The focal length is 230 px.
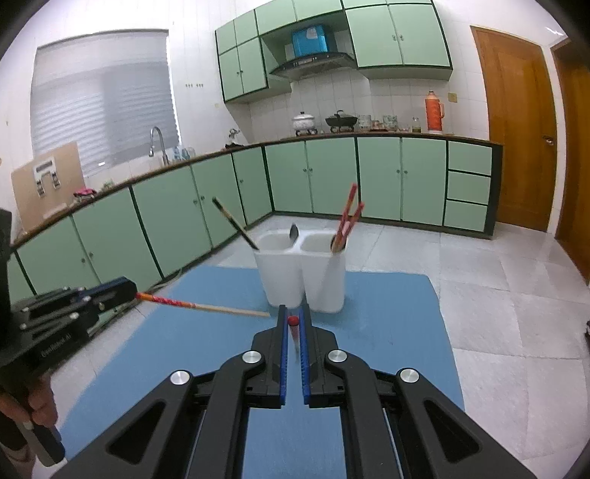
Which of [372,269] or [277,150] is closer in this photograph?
[372,269]

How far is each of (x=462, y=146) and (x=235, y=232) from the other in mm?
2005

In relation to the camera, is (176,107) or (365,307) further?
(176,107)

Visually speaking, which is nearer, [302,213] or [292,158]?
[292,158]

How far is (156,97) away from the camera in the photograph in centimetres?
158.6

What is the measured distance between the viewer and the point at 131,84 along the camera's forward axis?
133.4cm

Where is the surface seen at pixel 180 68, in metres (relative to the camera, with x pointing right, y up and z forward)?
(-1.163, 1.785, 1.694)

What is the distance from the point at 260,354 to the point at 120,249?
1.531 meters

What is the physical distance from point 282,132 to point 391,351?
2.751 metres

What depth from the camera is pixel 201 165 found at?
1610 mm

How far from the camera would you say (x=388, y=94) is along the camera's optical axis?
6.000 ft

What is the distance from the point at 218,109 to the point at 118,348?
2.480 metres

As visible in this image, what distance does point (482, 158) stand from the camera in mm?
1222

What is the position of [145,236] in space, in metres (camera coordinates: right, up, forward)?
(-0.984, 0.033, 1.313)

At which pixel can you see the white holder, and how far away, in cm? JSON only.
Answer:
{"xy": [302, 278], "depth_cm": 37.7}

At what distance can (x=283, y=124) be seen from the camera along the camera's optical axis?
2.550 meters

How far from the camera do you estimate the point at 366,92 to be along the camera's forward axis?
1928 millimetres

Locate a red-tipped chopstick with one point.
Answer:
[293, 321]

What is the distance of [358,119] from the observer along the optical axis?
190.1cm
